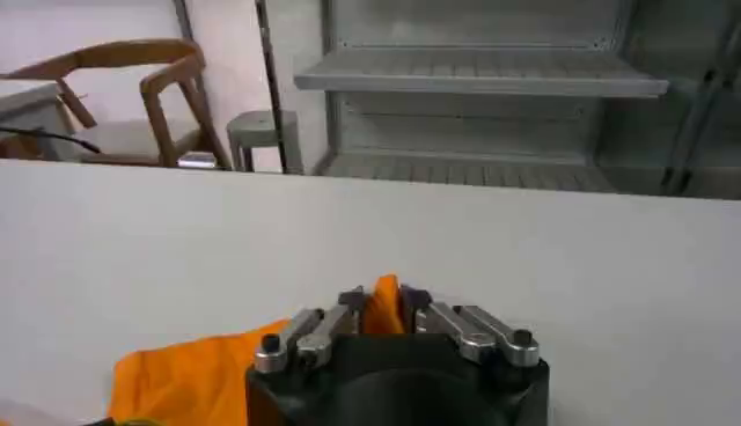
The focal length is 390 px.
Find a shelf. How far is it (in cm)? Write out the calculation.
Position in the image: (486, 74)
Edge pixels: (309, 67), (646, 74)
Apparent size = sqrt((646 - 309)**2 + (74 - 67)**2) = 337 px
True size ~ 86.7 cm
Distance from the camera = focal length * true size / apparent size = 390 * 86.7 / 337 = 100.3 cm
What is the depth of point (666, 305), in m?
0.215
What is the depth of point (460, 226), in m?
0.287
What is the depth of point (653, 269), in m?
0.240
